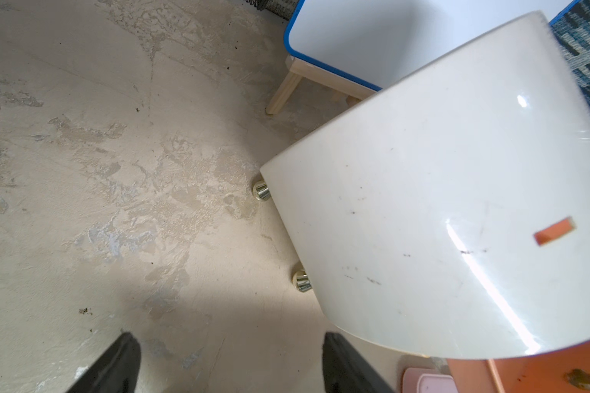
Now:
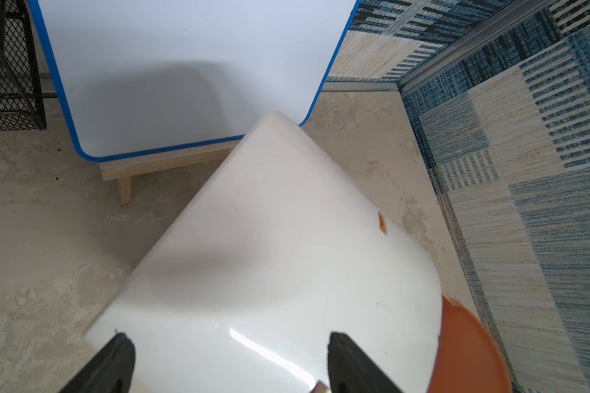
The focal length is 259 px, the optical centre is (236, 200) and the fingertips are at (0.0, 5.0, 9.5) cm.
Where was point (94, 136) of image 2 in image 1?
[301, 36]
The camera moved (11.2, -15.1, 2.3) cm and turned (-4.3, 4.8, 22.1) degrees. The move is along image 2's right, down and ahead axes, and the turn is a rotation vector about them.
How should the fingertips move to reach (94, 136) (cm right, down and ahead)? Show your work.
In image 1: (301, 36)
Lens distortion: small
Without the rotation = (301, 36) rotated by (4.3, -4.8, -22.1) degrees = (209, 0)
Shift in y = 0 − 136 = -136 px
Pixels from centre = 0 − 200 = -200 px
Depth = (focal length × move down − pixels from centre × move ahead) / shift = (259 × (-15.1) − (-200) × 2.3) / (-136) = (-3910.9 − (-460)) / (-136) = -3450.9 / (-136) = 25.4 cm
Right of the camera ≈ -13.9 cm
Down from the camera ≈ -5.8 cm
From the fingertips = (right, down, depth) − fingertips = (-13.9, -5.8, 25.4) − (0.0, 5.0, 9.5) = (-13.9, -10.8, 15.9) cm
Would closing now pinch that exact spot? no
